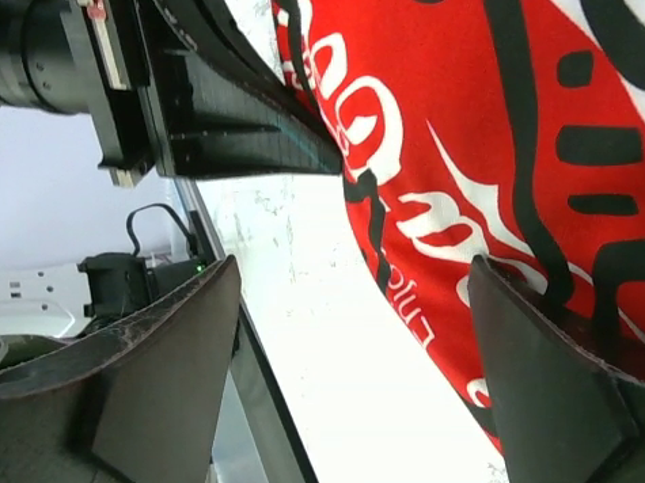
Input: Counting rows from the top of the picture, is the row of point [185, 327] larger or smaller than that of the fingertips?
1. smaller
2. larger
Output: 2
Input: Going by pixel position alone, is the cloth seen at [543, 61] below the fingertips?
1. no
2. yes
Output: 1
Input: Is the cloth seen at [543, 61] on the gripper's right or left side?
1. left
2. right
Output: 2
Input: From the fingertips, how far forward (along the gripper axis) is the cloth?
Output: 1.7 centimetres
